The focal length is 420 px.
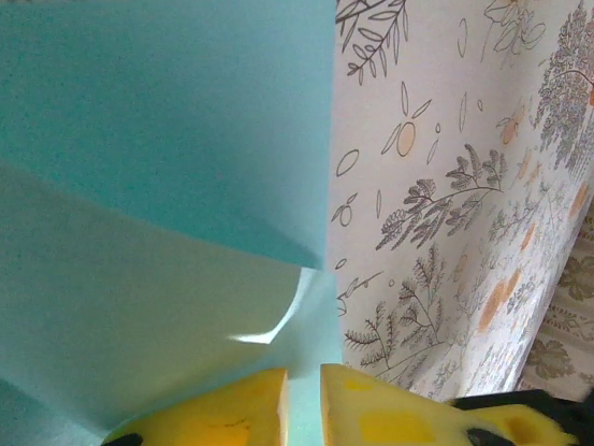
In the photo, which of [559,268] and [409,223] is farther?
[559,268]

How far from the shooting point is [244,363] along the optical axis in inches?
3.26

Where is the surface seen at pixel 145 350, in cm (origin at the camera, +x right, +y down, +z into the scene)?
(-2.4, 2.0, 6.6)

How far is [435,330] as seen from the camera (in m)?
0.19

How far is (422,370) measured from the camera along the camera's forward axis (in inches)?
7.95

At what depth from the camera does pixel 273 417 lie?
0.07 metres

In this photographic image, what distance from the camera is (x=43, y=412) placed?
2.28 inches

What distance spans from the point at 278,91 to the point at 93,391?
56 millimetres

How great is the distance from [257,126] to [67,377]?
4.7cm

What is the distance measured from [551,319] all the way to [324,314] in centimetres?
64.7

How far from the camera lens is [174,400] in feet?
0.24

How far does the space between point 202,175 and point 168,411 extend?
41 mm

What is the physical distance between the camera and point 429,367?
0.683ft

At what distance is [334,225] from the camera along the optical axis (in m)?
0.10

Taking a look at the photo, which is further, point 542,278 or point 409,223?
point 542,278

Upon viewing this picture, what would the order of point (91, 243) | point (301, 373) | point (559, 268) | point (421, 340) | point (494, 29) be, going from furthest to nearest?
point (559, 268) → point (421, 340) → point (494, 29) → point (301, 373) → point (91, 243)

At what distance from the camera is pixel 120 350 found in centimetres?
6.2

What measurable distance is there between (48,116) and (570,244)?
58.6 cm

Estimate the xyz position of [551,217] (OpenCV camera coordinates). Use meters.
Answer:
(0.203, -0.004, 0.331)

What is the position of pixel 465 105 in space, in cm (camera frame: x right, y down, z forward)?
(5.4, -3.7, 13.4)

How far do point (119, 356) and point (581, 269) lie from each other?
676 mm

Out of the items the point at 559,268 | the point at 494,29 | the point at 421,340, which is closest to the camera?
the point at 494,29
